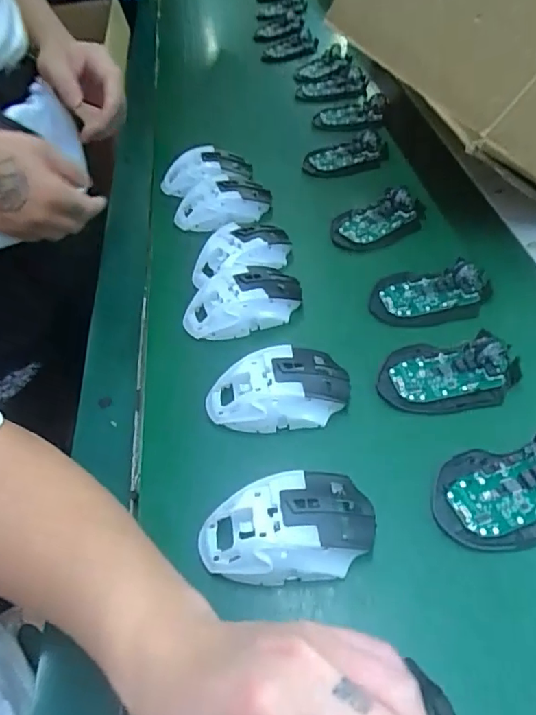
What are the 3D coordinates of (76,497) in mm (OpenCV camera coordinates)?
(-118, 86, 330)

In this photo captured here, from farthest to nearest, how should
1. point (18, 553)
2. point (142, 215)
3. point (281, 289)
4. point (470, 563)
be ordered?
point (142, 215) > point (281, 289) > point (470, 563) > point (18, 553)

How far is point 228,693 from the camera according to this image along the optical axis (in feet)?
0.668

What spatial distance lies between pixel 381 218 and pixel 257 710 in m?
0.524

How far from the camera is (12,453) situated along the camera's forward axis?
1.144ft

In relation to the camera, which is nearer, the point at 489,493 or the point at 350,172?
the point at 489,493

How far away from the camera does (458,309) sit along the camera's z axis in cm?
51.0

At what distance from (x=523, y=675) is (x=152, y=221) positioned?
61.1cm

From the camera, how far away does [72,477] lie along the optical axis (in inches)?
13.64

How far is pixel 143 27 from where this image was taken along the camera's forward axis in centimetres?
116.5

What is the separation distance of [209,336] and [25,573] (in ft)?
0.850

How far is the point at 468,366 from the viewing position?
0.454m

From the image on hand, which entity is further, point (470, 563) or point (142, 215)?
point (142, 215)

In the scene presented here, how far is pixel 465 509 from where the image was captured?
0.371 metres

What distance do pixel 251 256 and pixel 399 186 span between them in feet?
0.667

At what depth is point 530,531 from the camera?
1.191 ft

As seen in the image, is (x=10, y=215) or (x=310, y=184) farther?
(x=310, y=184)

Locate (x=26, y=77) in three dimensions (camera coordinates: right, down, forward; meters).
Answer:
(-0.255, -0.296, 0.568)

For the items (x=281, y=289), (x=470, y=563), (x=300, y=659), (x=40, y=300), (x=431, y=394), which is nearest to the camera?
(x=300, y=659)

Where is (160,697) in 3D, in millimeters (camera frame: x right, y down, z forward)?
(-45, 142, 225)

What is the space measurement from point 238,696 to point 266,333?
0.352 meters

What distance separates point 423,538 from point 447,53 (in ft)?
1.372

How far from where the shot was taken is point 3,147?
46.8 centimetres
